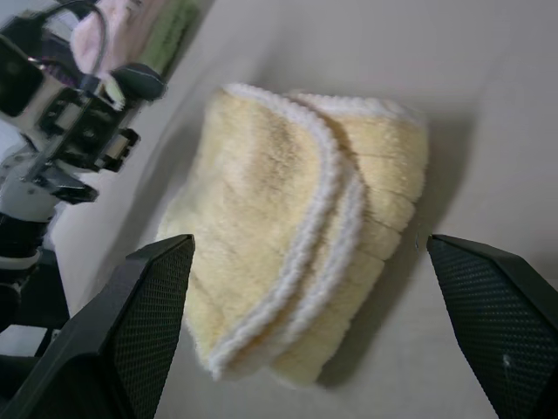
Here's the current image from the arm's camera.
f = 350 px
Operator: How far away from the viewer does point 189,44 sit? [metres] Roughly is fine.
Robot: ~0.39 metres
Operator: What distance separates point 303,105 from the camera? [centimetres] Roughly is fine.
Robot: ~18 centimetres
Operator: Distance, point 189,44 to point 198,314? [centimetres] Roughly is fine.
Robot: ~33 centimetres
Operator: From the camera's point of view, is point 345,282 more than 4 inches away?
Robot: yes
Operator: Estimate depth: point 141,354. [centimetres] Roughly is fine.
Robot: ~6 centimetres
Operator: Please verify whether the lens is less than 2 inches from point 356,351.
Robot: no
